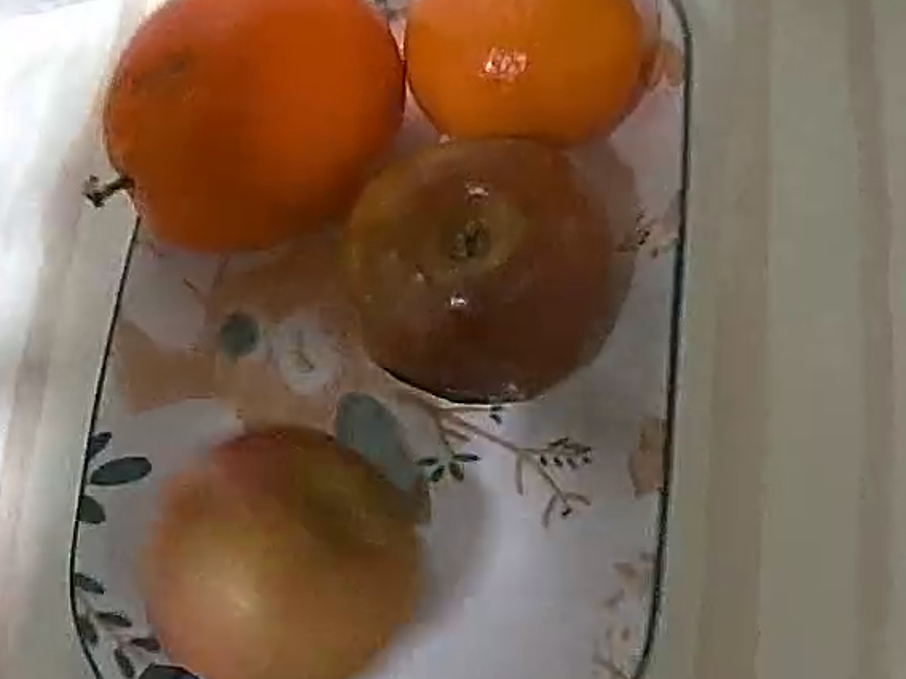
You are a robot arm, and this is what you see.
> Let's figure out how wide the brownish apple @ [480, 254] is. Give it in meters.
The brownish apple @ [480, 254]: about 0.062 meters.
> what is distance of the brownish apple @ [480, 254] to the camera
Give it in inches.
It's about 8.3 inches away.
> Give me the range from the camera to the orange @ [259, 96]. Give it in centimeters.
Close to 21.9 centimeters.
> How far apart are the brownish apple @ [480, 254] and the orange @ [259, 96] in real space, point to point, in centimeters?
~7.0 centimeters
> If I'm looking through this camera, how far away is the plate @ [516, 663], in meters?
Around 0.238 meters.
